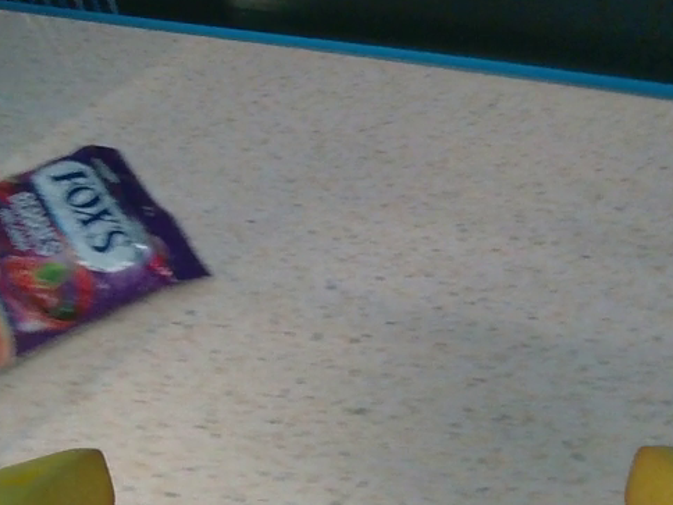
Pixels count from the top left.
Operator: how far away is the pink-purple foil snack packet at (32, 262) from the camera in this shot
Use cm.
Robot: 28.2 centimeters
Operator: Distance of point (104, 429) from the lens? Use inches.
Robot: 10.3 inches
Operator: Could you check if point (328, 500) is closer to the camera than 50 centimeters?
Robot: yes
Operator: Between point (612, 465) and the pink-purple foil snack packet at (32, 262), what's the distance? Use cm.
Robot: 29.7 centimeters
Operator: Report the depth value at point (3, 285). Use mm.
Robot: 273 millimeters
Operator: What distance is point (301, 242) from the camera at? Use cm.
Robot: 32.5 centimeters
